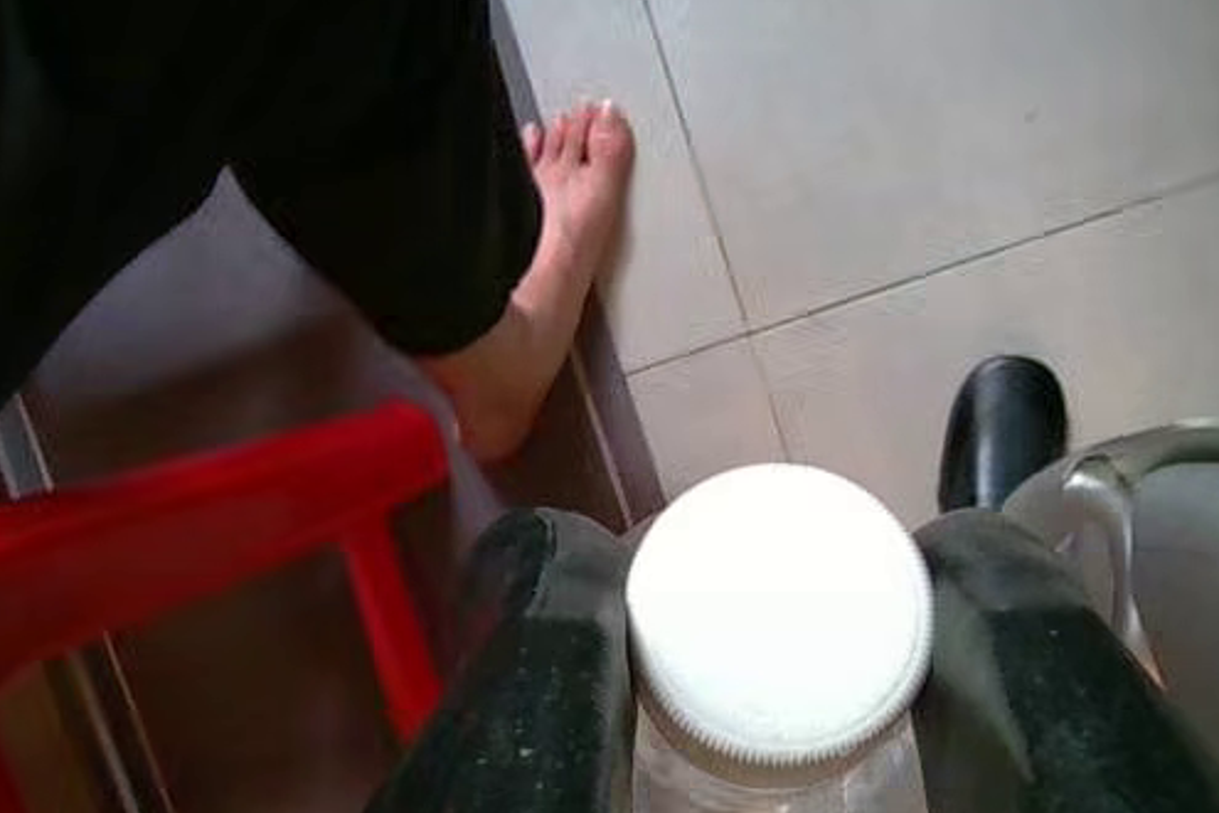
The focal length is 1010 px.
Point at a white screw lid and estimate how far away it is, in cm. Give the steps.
Position in the image: (779, 587)
Edge pixels: (778, 466), (778, 767)
Size in pixels = 767 - 466 = 301 px
Physical size ~ 2.7 cm
Depth = focal length * physical size / size in pixels = 1010 * 2.7 / 301 = 9.1 cm
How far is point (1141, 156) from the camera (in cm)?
62.4
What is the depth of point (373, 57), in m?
0.270
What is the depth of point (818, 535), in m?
0.090
